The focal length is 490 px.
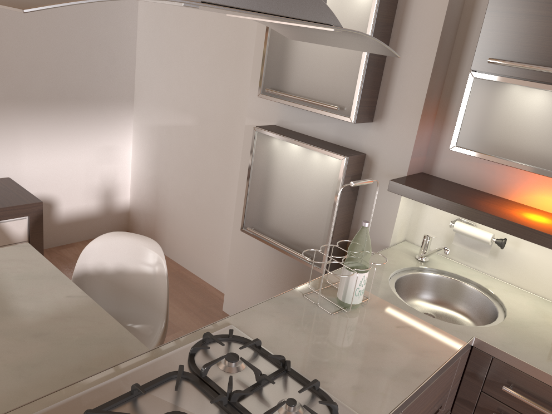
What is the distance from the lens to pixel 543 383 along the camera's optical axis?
1554mm

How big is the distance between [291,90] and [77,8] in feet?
6.07

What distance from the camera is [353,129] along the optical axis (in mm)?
2361

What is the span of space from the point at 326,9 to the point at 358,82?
1366mm

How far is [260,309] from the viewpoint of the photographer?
1654 mm

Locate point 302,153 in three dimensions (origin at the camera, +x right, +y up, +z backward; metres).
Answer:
(0.13, 0.26, -2.39)

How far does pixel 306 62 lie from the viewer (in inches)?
89.9

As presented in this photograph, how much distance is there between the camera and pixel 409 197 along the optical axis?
205 cm

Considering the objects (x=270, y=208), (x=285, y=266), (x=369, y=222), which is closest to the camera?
(x=369, y=222)

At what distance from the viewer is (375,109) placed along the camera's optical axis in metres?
2.26

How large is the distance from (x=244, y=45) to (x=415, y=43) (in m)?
1.20

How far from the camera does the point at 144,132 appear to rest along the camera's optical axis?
150 inches

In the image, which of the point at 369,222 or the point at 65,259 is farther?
the point at 65,259

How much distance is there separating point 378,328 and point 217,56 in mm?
2133

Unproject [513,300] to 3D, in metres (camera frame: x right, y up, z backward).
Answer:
(0.95, -0.38, -1.98)

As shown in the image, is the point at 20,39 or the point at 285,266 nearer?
the point at 285,266

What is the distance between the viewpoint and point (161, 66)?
11.6ft

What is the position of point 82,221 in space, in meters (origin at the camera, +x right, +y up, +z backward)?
(-1.52, -0.11, -3.86)

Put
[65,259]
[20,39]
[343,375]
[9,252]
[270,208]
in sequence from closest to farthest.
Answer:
[343,375]
[9,252]
[270,208]
[20,39]
[65,259]

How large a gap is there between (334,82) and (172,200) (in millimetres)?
1905

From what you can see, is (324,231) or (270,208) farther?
(270,208)

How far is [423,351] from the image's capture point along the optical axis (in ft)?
5.12

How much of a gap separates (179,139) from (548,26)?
2496mm
